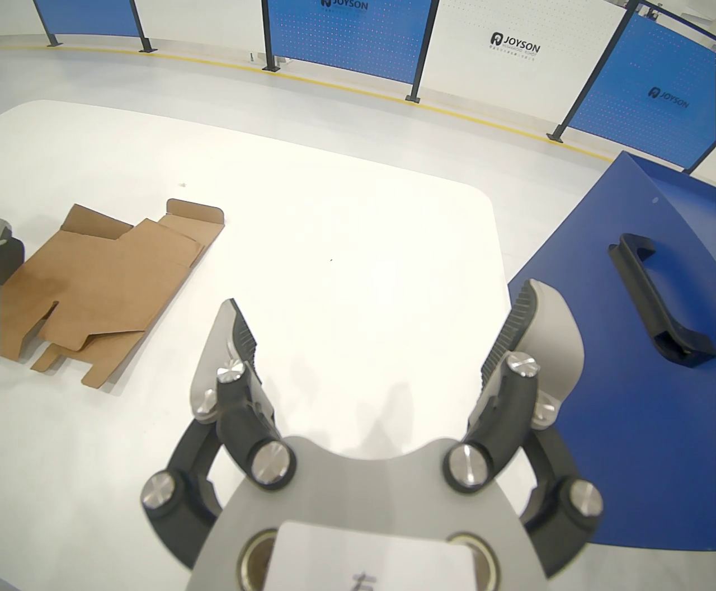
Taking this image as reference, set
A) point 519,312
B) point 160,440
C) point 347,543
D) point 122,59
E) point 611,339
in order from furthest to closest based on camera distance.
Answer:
point 122,59, point 611,339, point 160,440, point 519,312, point 347,543

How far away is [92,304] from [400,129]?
2.424 metres

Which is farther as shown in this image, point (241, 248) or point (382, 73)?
point (382, 73)

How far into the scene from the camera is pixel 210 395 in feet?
0.254

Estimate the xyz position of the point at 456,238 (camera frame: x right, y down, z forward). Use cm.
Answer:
(13.5, -6.0, 39.8)

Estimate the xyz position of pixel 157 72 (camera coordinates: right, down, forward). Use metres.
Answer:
(-2.004, -1.954, 2.322)

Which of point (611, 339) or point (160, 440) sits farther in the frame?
point (611, 339)

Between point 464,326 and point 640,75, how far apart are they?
10.596ft

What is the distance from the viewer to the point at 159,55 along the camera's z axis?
2.622 m

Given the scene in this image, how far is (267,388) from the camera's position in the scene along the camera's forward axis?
232 millimetres

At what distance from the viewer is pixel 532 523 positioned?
61 mm

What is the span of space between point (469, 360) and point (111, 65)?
4067mm

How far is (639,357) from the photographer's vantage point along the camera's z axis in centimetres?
22.9

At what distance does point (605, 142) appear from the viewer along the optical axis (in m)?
2.461

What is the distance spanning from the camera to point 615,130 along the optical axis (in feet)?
7.734

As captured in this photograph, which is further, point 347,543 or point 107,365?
point 107,365

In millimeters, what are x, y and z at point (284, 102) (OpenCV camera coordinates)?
(-705, -1514, 2240)

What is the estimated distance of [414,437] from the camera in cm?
22.6

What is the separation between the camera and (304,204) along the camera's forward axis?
0.393 metres

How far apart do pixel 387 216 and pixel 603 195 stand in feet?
0.948

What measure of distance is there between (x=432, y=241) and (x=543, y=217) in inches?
70.58

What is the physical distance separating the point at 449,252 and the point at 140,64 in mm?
3812

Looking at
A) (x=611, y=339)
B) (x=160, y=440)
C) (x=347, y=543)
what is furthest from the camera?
(x=611, y=339)
